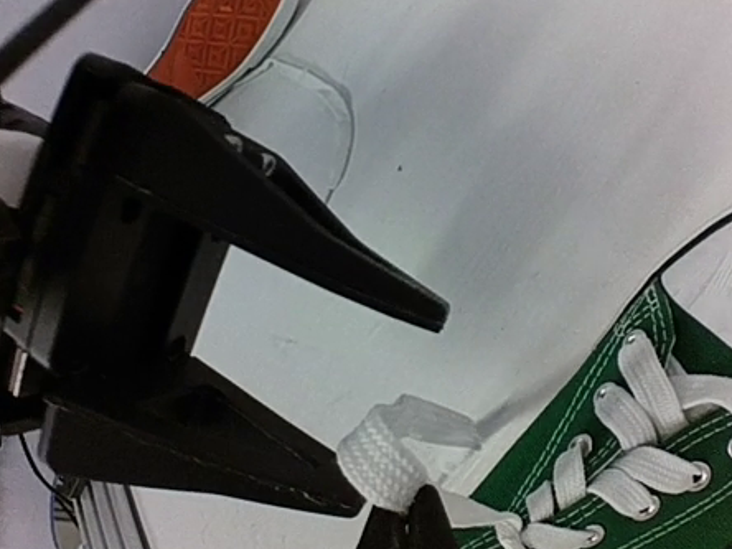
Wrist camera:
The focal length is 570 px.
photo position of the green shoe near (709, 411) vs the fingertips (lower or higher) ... higher
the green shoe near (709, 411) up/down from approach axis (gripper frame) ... down 0.9 inches
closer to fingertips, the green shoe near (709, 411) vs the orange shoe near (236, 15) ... green shoe
